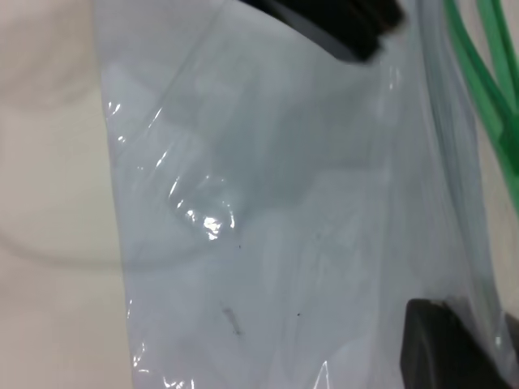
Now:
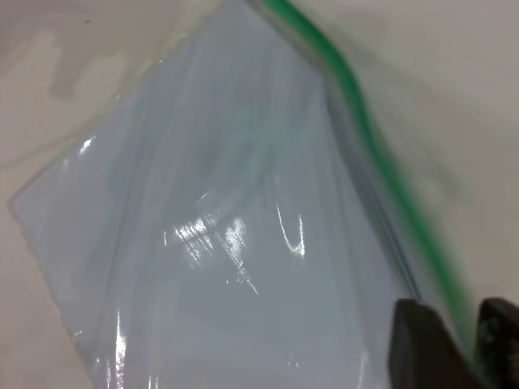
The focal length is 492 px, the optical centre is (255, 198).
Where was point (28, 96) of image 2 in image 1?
[23, 21]
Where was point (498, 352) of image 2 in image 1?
on the gripper
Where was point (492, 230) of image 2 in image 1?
out of view
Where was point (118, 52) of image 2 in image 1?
out of view
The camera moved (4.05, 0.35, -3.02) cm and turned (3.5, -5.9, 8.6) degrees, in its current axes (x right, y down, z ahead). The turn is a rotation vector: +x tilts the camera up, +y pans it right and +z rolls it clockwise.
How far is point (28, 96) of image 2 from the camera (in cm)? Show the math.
Same point in image 1: (23, 21)
Lens distortion: small
Without the rotation = (23, 21) rotated by (-3.5, 5.9, -8.6) degrees = (66, 92)
Disparity in x = 66 - 28 = 38 px
Pixels from centre = 66 - 255 = -189 px
Depth = (focal length × move right - pixels from centre × move ahead) / disparity = (492 × 4.05 - (-189) × (-3.02)) / 38 = (1992.6 - 570.78) / 38 = 1421.82 / 38 = 37.4 cm
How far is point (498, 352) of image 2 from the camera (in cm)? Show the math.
Same point in image 1: it moves with the camera, so can't triangulate
Depth by eye ≈ 11.5 cm
